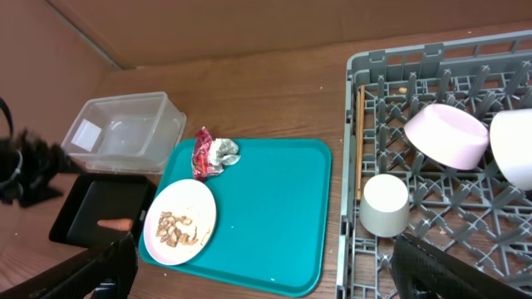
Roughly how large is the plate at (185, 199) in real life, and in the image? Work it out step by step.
Physical size ≈ 18.5 cm
Opposite edges: (158, 262), (201, 183)
Apparent size = √((201 − 158)² + (262 − 183)²) = 90 px
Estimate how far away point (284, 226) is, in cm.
52.3
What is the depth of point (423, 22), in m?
0.599
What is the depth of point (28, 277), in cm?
69.5
